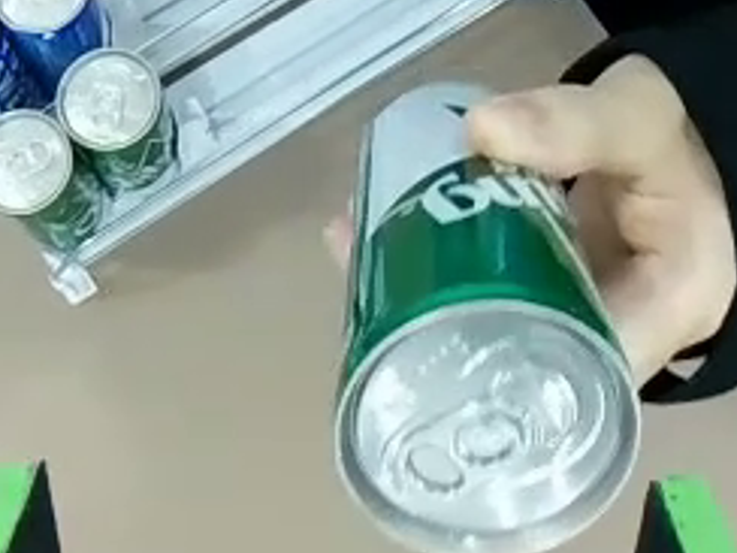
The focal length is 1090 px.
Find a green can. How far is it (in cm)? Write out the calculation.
Position in the image: (22, 167)
Endpoints: (5, 214), (71, 147)
Span in the image = √((71 − 5)² + (214 − 147)²) = 94 px
Physical span ≈ 4.6 cm
Depth = focal length × physical span ÷ span in the image = 1090 × 4.6 ÷ 94 = 53.3 cm
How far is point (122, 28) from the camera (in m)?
0.67
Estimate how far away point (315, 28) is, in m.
0.68
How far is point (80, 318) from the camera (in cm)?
64.3
